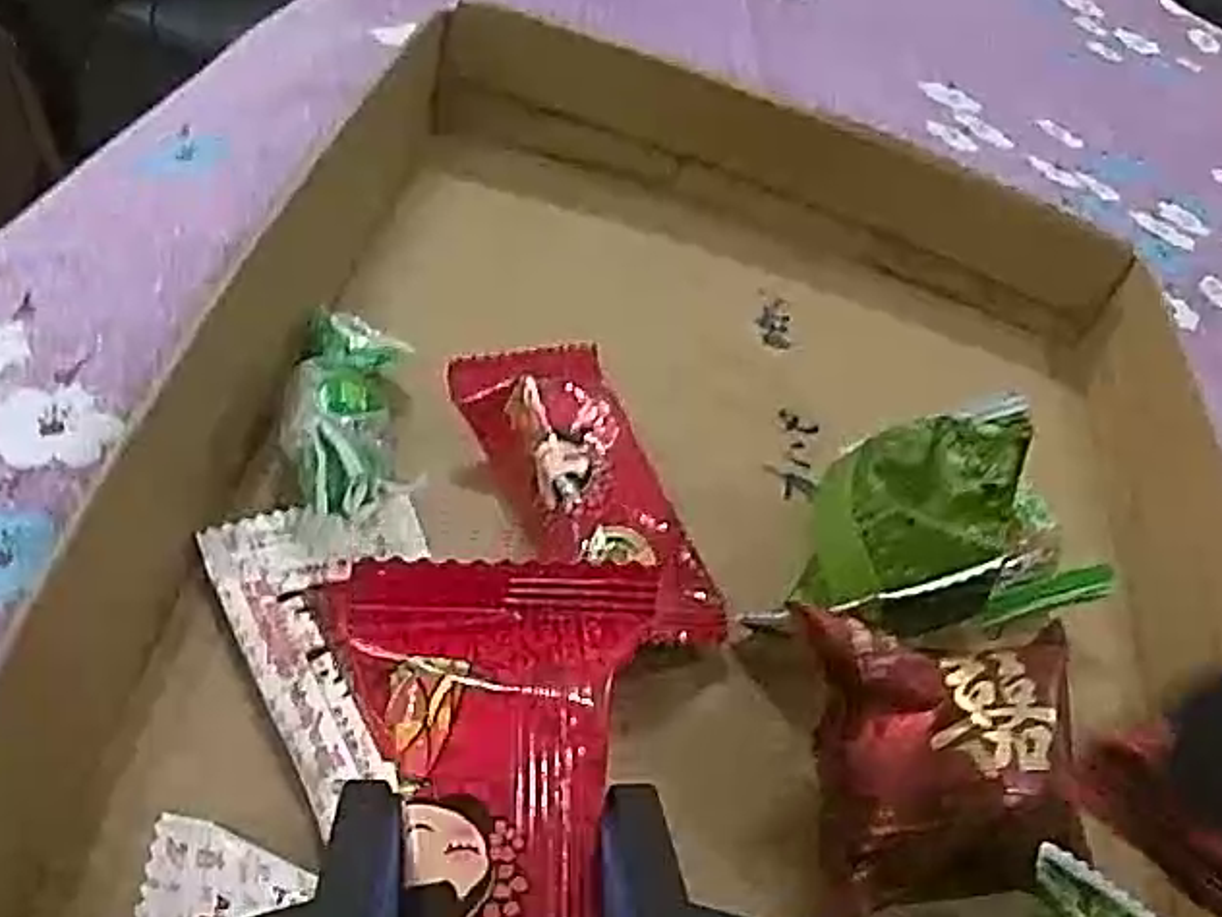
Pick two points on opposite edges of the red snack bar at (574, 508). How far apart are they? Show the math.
Actual span ≈ 2.5 cm
Opposite edges: (529, 532), (653, 467)
Span in pixels = sqrt((653 - 529)^2 + (532 - 467)^2) = 140 px
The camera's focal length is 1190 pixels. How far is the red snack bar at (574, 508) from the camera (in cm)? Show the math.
Depth = focal length * actual span / span in pixels = 1190 * 2.5 / 140 = 21.2 cm
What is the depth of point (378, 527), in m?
0.20
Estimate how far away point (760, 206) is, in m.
0.30
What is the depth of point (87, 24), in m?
1.11
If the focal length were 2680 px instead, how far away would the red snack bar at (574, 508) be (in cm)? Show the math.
Depth = focal length * actual span / span in pixels = 2680 * 2.5 / 140 = 47.9 cm
